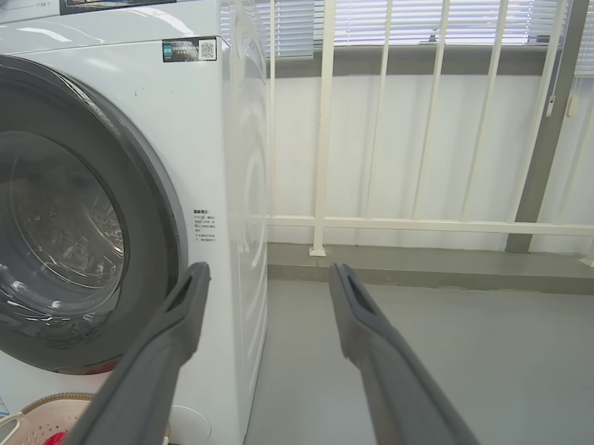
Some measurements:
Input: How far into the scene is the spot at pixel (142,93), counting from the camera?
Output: 35.6cm
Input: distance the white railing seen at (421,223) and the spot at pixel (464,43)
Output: 66.8cm
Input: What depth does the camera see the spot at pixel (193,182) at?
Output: 38.8cm
